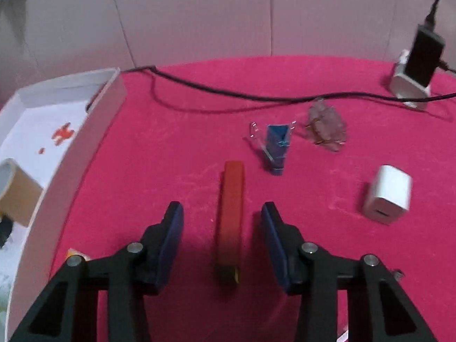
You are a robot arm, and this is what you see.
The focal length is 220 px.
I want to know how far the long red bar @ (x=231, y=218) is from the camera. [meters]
About 0.12 m.
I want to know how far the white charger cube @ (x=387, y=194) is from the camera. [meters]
About 0.10 m.
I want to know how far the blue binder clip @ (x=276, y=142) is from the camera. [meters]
About 0.13 m.
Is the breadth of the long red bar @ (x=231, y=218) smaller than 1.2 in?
Yes.
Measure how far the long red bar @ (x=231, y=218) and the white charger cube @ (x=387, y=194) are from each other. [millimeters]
About 99 mm.
